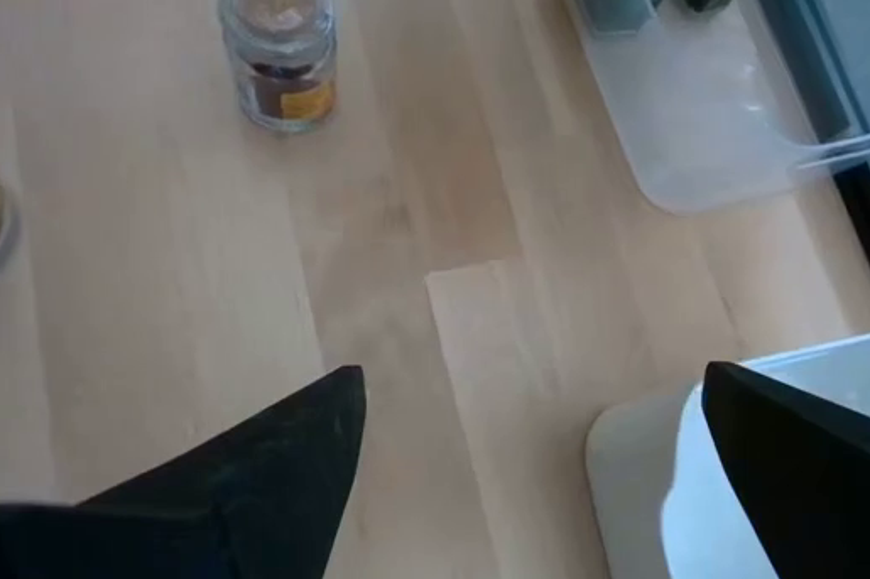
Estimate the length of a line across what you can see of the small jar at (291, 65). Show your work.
Physical size ≈ 3.7 cm
Opposite edges: (232, 65), (335, 65)
Size in pixels = 335 - 232 = 103 px
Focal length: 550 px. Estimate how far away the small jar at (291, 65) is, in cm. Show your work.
Depth = focal length × physical size / size in pixels = 550 × 3.7 / 103 = 19.8 cm
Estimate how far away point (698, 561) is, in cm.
22.9
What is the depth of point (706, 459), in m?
0.242
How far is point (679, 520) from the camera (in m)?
0.232
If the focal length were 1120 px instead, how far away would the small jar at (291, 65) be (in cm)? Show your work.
Depth = focal length × physical size / size in pixels = 1120 × 3.7 / 103 = 40.2 cm
